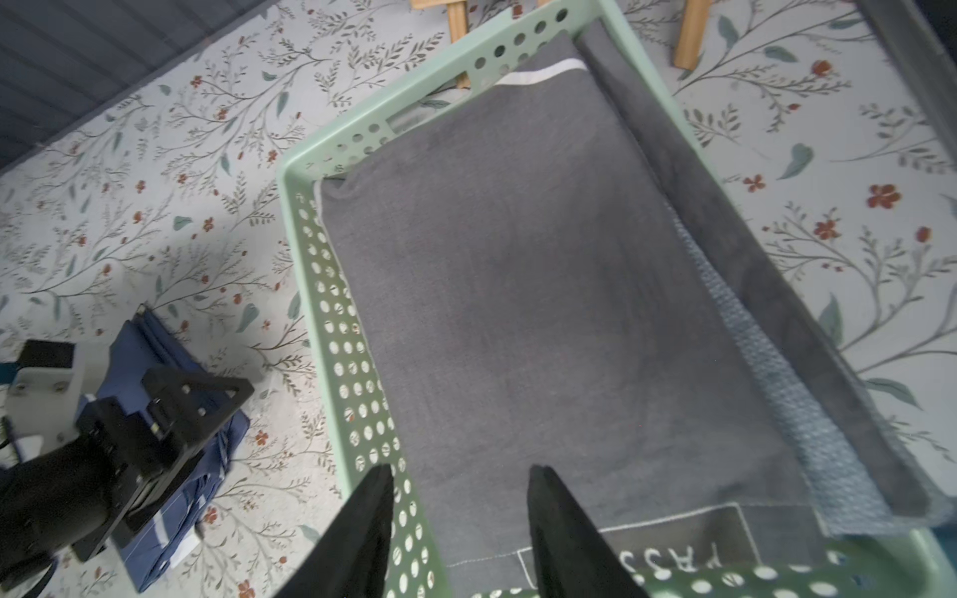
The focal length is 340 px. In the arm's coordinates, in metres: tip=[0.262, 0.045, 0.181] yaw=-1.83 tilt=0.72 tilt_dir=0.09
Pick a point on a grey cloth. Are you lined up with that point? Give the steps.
Grey cloth: at (553, 347)
Where the gripper would land, going straight down: (520, 425)
Gap right in the picture ≈ 0.020 m
Gap up in the picture ≈ 0.042 m
Picture right, in the arm's axes = (cos(yaw), sin(yaw)) = (cos(-1.83), sin(-1.83)) = (-0.256, -0.967)
Picture up, in the arm's axes = (-sin(yaw), cos(yaw)) = (0.967, -0.256)
Move = gap right × picture right + gap up × picture up = 0.020 × (-0.256, -0.967) + 0.042 × (0.967, -0.256) = (0.035, -0.030) m
Goal = tip + move = (0.262, 0.045) + (0.035, -0.030) = (0.297, 0.015) m
Length of the move = √(0.035² + (-0.030)²) = 0.046 m
Lined up (within 0.02 m)? 0.046 ≥ 0.02, so no
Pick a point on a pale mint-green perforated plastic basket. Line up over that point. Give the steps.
Pale mint-green perforated plastic basket: at (859, 567)
Where the gripper would land, going straight down: (520, 425)
Gap right in the picture ≈ 0.148 m
Gap up in the picture ≈ -0.050 m
Picture right, in the arm's axes = (cos(yaw), sin(yaw)) = (cos(-1.83), sin(-1.83)) = (-0.256, -0.967)
Picture up, in the arm's axes = (-sin(yaw), cos(yaw)) = (0.967, -0.256)
Move = gap right × picture right + gap up × picture up = 0.148 × (-0.256, -0.967) + (-0.050) × (0.967, -0.256) = (-0.086, -0.130) m
Goal = tip + move = (0.262, 0.045) + (-0.086, -0.130) = (0.176, -0.085) m
Length of the move = √((-0.086)² + (-0.130)²) = 0.156 m
Lined up to begin with (within 0.02 m)? 0.156 ≥ 0.02, so no
